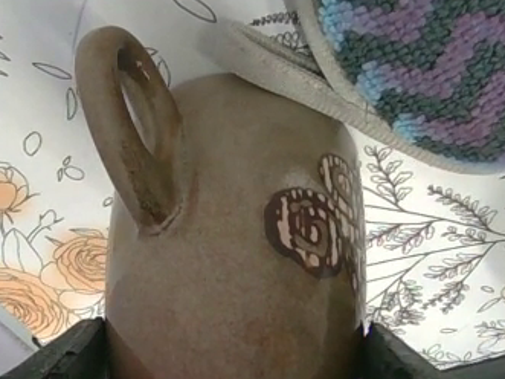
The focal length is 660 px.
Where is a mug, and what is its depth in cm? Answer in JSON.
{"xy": [235, 234], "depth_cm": 12.6}
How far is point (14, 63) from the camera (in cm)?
16.1
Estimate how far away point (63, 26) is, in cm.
15.4
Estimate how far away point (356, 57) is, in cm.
14.0
